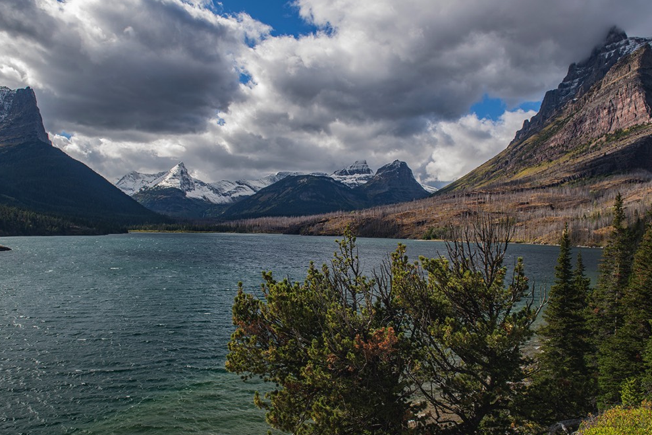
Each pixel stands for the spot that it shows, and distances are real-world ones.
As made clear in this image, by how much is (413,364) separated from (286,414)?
6.64 meters

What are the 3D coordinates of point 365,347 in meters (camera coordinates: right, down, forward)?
(1.75, 5.74, 16.21)

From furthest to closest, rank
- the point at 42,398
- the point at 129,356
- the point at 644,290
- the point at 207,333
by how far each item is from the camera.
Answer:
the point at 207,333
the point at 129,356
the point at 42,398
the point at 644,290

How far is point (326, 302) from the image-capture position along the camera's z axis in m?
19.7

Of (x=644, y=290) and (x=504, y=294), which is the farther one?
(x=644, y=290)

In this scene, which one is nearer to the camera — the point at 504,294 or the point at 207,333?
the point at 504,294

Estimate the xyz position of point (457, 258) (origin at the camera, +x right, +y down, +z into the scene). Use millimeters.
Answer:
(7483, 2370, 21143)

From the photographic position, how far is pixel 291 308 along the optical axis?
61.2 ft

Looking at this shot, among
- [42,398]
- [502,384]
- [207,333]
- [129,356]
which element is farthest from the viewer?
[207,333]

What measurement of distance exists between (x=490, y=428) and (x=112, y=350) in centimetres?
4146

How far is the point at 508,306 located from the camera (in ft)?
60.6

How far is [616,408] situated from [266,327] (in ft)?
56.6

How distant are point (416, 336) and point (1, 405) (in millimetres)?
34401

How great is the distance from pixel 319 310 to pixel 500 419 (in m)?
10.7

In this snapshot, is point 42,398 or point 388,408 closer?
point 388,408

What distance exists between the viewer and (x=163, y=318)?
192 ft

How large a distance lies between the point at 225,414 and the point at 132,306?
141 ft

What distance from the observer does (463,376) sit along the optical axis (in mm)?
19002

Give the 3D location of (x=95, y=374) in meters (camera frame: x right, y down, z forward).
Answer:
(-22.78, 15.63, 37.36)

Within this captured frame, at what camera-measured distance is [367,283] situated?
20.7 meters

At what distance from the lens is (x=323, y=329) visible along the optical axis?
19336 millimetres

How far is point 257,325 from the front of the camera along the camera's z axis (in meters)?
19.7

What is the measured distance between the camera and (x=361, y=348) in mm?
16348
